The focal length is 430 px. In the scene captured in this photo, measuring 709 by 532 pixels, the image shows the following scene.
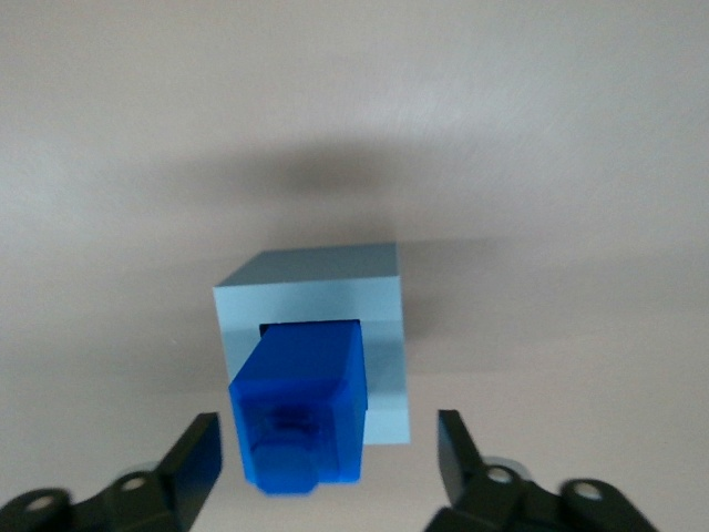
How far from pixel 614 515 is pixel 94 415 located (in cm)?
35.4

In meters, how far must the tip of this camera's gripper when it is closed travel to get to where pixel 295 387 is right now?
0.017

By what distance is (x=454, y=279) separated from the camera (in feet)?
0.919

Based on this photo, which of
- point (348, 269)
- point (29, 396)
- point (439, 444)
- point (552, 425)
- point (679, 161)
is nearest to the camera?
point (439, 444)

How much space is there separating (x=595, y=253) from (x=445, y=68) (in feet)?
0.487

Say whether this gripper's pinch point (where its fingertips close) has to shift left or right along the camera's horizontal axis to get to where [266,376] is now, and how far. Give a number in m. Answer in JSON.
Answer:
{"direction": "left", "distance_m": 0.026}

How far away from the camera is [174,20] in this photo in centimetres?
25.4

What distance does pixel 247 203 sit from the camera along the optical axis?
27.7 centimetres

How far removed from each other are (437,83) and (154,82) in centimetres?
17.4

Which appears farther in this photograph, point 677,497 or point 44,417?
point 44,417

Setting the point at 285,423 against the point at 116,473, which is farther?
the point at 116,473

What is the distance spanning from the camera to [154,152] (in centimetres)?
27.3

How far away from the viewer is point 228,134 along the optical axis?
26.8 cm

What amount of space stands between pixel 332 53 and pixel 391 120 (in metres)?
0.052

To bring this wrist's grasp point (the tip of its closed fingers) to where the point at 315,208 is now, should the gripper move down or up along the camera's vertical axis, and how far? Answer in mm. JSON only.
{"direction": "up", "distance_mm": 90}

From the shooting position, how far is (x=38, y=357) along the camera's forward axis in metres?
0.314

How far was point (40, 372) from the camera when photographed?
31.7 centimetres

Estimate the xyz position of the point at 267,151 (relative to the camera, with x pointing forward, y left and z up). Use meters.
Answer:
(0.269, 0.058, 0.073)

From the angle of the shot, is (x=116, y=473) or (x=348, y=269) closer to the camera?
(x=348, y=269)

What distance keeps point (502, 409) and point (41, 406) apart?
34.5 centimetres

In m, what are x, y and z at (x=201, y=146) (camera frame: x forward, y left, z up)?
(0.271, 0.101, 0.076)

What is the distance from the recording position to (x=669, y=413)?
0.292 m

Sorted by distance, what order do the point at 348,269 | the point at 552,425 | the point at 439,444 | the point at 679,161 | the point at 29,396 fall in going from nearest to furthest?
the point at 439,444
the point at 348,269
the point at 679,161
the point at 552,425
the point at 29,396

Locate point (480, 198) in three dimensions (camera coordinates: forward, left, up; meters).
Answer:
(0.267, -0.076, 0.042)

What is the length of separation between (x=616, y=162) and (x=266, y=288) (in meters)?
0.220

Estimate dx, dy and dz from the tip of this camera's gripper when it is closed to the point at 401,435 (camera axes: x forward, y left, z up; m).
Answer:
(0.063, -0.031, -0.033)

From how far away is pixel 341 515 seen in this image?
0.329m
